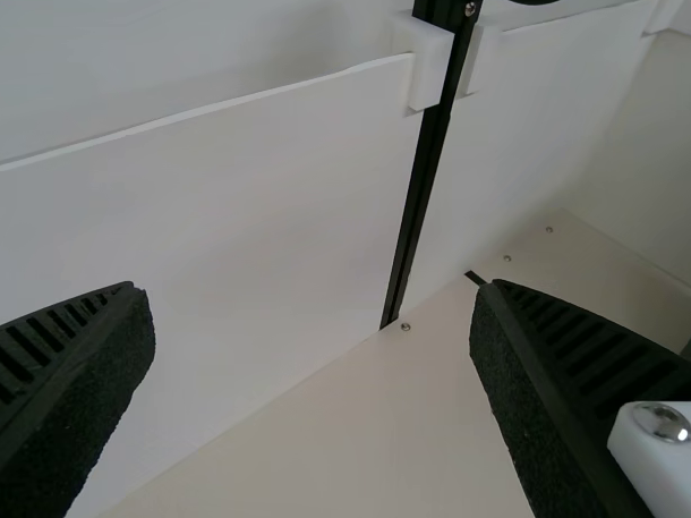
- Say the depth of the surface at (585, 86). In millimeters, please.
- Approx. 610 mm.
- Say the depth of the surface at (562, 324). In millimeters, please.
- Approx. 94 mm.
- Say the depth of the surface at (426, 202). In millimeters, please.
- Approx. 512 mm.
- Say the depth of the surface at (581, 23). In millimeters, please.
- Approx. 504 mm.
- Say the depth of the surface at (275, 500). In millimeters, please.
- Approx. 481 mm.
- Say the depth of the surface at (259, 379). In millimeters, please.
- Approx. 511 mm.
